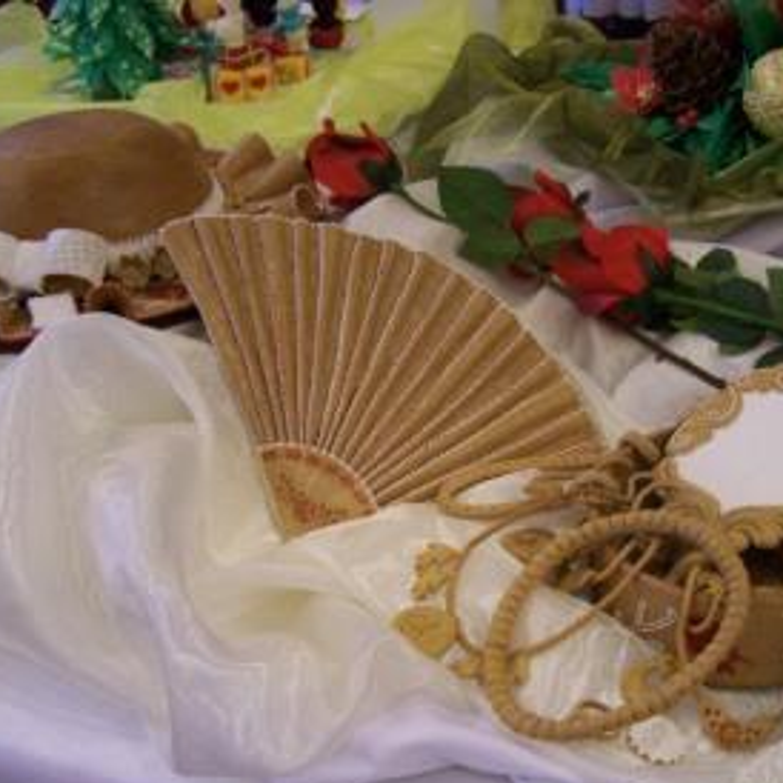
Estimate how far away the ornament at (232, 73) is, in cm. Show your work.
Edges: (232, 49), (228, 100)
True size ≈ 5.1 cm
Size in the image = √((232 − 228)² + (100 − 49)²) = 51 px
Focal length ≈ 1400 px
Distance = focal length × true size ÷ size in the image = 1400 × 5.1 ÷ 51 = 140.0 cm
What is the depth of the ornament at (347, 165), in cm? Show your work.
Edges: (324, 120), (376, 196)
True size ≈ 6.5 cm
Size in the image = √((376 − 324)² + (196 − 120)²) = 92 px
Distance = focal length × true size ÷ size in the image = 1400 × 6.5 ÷ 92 = 98.9 cm
